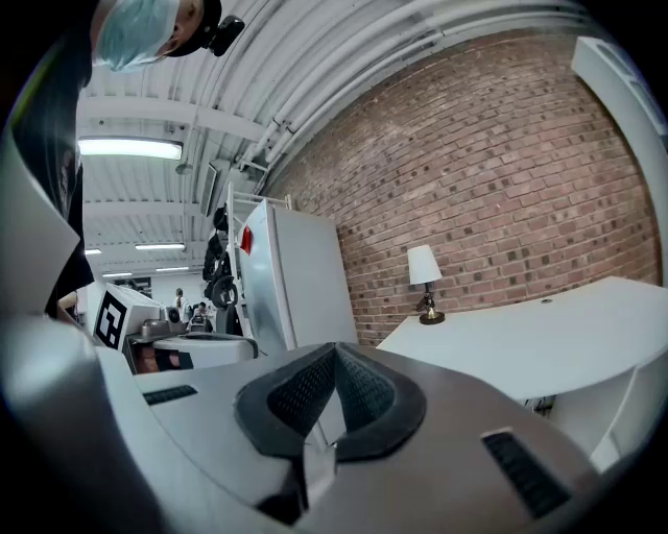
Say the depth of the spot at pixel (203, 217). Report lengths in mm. 2869
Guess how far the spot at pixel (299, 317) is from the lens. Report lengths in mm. 776
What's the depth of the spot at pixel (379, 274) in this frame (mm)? 1036
